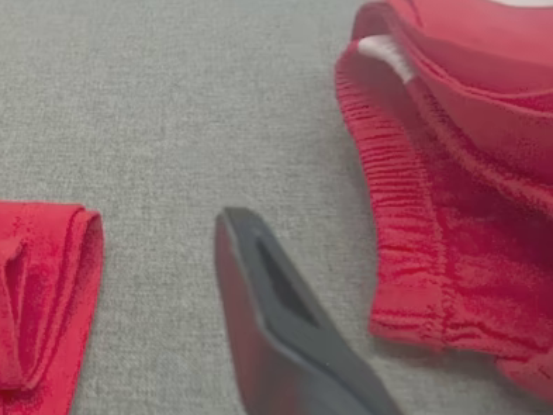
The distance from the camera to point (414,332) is 0.188 m.
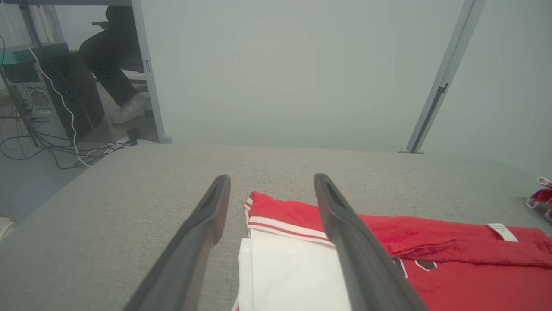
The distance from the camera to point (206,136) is 0.833 m.
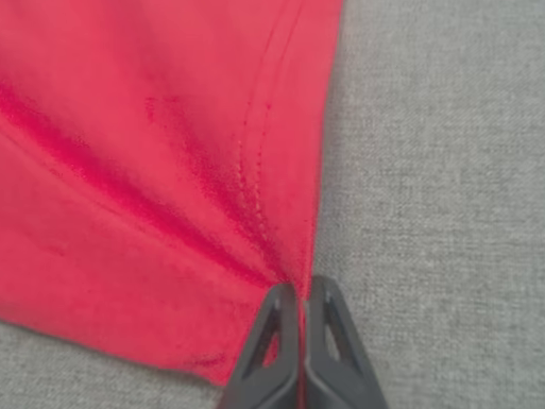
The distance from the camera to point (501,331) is 0.105 m.
